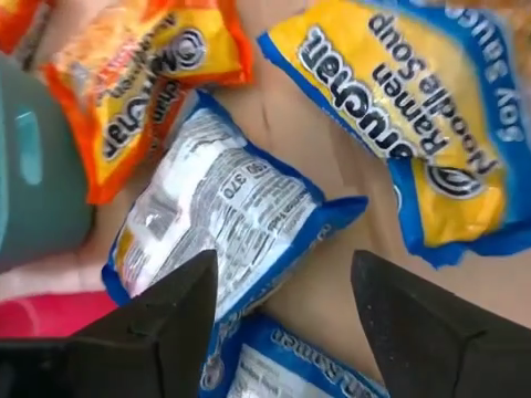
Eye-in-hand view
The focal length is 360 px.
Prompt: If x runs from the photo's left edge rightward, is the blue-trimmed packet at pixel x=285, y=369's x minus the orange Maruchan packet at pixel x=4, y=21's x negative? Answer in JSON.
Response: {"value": "no"}

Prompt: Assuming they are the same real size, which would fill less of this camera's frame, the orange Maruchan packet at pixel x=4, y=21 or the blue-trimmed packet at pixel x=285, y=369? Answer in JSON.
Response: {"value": "the orange Maruchan packet"}

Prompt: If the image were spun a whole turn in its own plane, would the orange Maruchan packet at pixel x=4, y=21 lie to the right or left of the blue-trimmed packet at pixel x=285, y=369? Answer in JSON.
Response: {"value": "left"}

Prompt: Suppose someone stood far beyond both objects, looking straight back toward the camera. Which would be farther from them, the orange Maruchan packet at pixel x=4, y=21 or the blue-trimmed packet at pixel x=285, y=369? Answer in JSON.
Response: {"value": "the blue-trimmed packet"}

